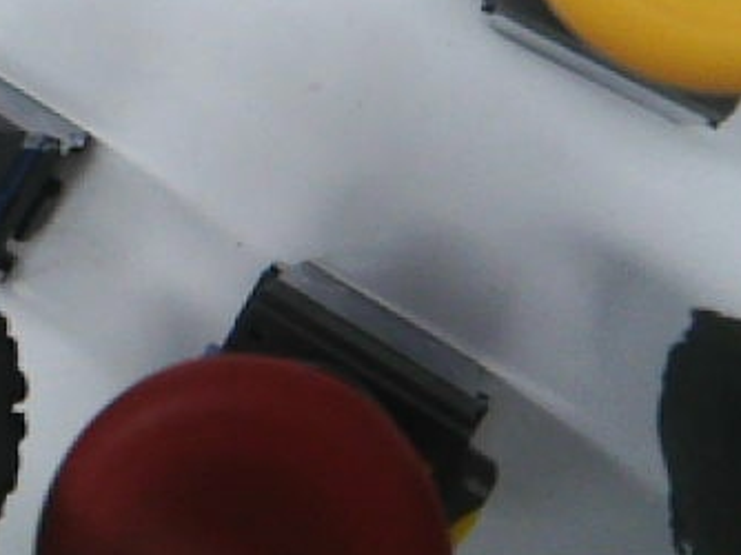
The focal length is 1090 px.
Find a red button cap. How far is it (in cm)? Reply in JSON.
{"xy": [247, 549], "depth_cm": 10.6}
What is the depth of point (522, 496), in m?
0.177
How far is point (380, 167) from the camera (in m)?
0.180
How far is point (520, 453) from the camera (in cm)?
17.7
